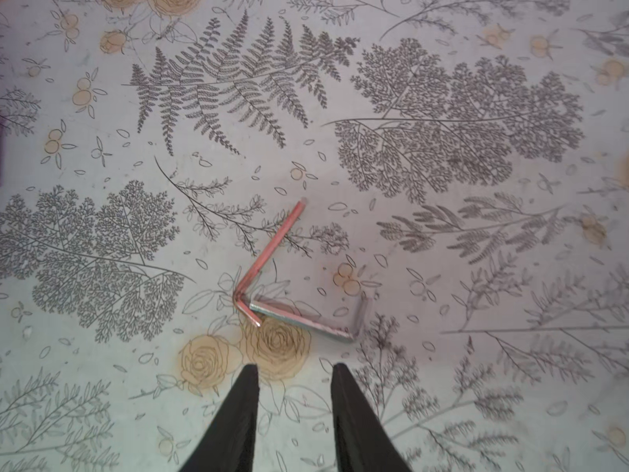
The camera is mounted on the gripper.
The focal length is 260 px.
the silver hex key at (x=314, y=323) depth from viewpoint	6 in
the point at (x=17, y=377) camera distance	5 in
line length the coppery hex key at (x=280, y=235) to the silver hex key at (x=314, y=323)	2 in
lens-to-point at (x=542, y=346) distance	6 in
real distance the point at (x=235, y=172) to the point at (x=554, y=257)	8 in
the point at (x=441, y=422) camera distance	6 in
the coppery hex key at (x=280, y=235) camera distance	6 in
